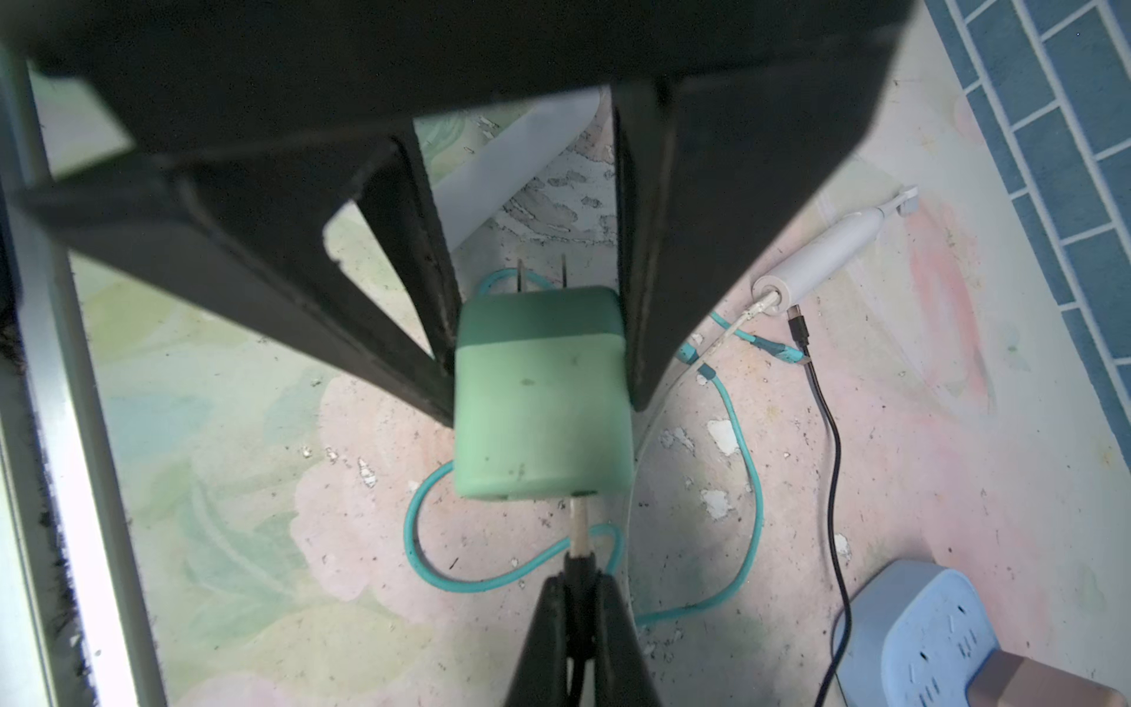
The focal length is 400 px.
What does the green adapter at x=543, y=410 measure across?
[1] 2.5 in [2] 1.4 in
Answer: [2]
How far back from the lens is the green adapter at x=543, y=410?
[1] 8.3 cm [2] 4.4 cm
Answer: [1]
